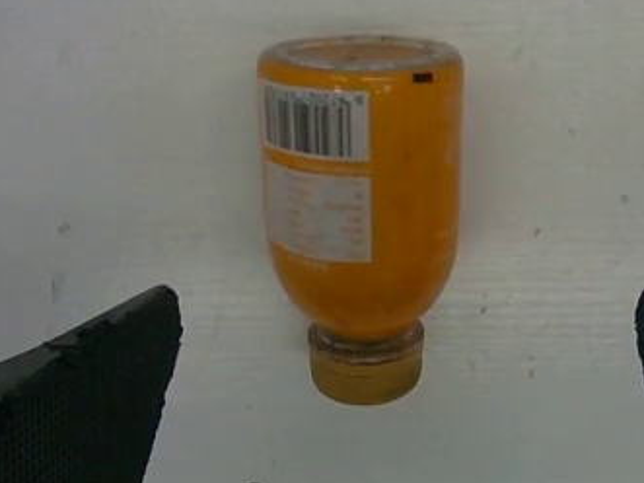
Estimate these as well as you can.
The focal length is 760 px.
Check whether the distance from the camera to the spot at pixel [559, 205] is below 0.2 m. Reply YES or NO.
NO.
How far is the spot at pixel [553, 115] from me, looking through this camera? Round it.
Somewhere near 0.27 m.
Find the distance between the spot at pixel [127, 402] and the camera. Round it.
Roughly 0.13 m from the viewpoint.
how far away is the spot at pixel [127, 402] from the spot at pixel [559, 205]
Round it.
Around 0.19 m, point to point.
